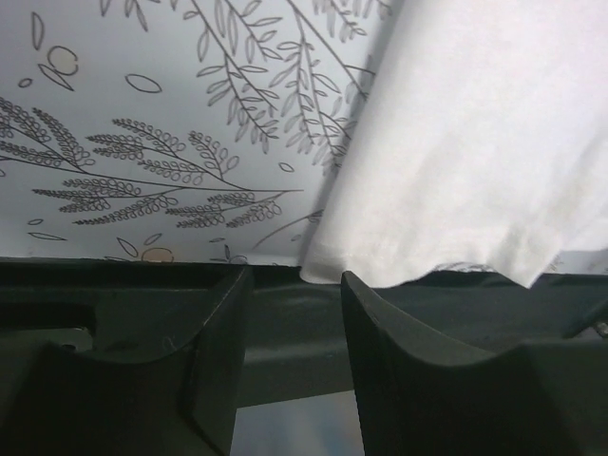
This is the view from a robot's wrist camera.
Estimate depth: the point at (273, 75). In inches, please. Approx. 3.8 in.
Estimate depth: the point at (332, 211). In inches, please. Approx. 5.2 in.
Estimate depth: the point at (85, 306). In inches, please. Approx. 5.4 in.
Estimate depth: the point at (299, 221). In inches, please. Approx. 5.4 in.
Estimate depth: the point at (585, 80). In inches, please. Approx. 4.8 in.
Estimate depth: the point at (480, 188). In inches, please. Approx. 5.5 in.
